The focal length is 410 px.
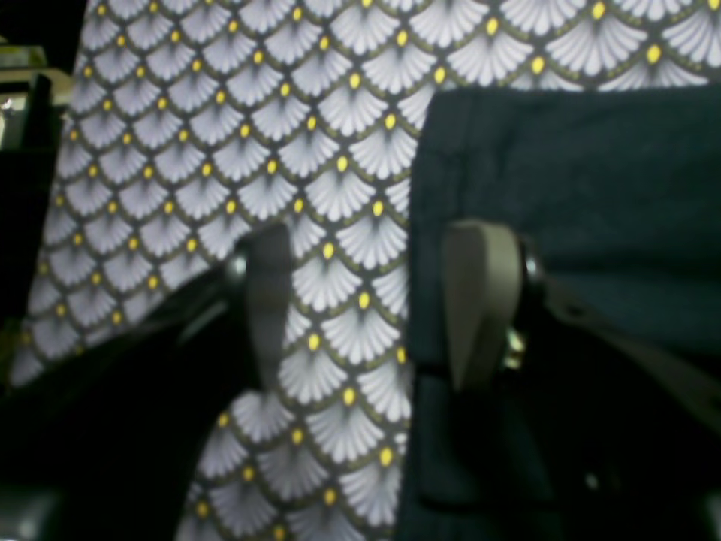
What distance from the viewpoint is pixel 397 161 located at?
177mm

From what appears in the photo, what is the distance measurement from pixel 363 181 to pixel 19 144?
1.018m

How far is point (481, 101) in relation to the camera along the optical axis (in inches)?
6.54

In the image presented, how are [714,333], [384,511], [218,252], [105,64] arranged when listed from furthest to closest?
[105,64], [218,252], [384,511], [714,333]

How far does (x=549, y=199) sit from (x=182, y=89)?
0.199m

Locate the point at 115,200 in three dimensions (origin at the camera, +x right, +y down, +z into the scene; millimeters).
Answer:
(-136, -39, 230)

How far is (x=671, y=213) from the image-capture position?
136 millimetres

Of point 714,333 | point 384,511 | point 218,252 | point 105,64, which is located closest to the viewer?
point 714,333

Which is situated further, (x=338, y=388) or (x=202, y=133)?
(x=202, y=133)

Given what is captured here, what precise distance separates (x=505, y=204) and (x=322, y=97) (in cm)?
10.0

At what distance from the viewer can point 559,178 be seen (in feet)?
0.495

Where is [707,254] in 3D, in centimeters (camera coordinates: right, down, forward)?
(11.4, -0.5, 13.0)

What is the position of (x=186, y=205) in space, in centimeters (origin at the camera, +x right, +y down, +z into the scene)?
(-9.0, -3.4, 21.4)

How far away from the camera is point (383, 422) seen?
16.2cm

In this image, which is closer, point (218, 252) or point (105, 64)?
point (218, 252)

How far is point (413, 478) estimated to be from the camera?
0.150m

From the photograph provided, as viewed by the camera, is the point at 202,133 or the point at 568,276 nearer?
the point at 568,276

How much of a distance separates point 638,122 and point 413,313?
0.353 feet

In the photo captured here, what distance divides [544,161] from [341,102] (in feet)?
0.308

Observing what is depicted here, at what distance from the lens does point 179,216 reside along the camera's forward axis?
214 mm

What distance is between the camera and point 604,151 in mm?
147

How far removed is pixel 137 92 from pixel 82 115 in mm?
41

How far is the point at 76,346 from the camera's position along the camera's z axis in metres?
0.223
